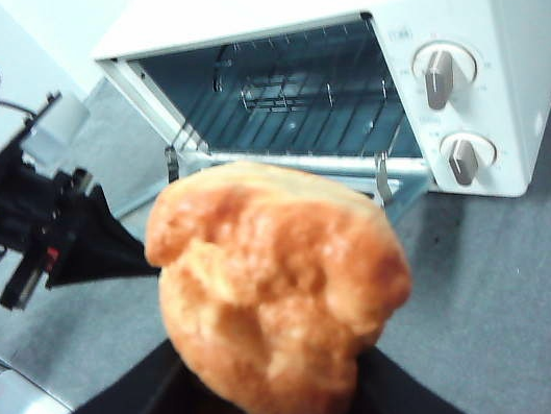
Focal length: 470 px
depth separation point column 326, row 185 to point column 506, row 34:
16.0 centimeters
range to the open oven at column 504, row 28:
25.8 centimeters
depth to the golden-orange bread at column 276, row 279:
8.1 centimeters
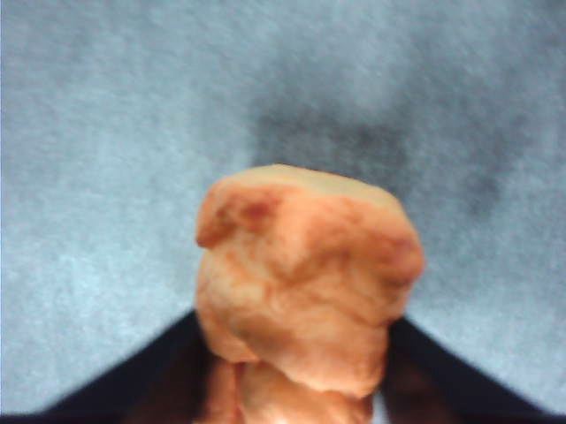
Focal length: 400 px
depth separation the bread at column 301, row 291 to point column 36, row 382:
9.5 centimeters
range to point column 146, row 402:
7.2 centimeters
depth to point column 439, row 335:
12.7 centimeters
